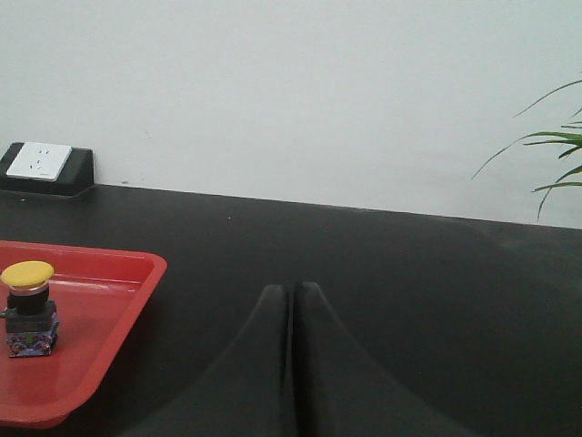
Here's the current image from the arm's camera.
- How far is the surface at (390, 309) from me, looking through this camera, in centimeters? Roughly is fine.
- Roughly 54 cm from the viewpoint.
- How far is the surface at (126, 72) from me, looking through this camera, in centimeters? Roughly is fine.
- Roughly 83 cm from the viewpoint.
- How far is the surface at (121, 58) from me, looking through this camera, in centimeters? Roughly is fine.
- Roughly 82 cm from the viewpoint.
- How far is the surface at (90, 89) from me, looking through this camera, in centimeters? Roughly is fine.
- Roughly 84 cm from the viewpoint.
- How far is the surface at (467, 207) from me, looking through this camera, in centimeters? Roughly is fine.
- Roughly 92 cm from the viewpoint.
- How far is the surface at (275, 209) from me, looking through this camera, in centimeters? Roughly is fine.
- Roughly 84 cm from the viewpoint.
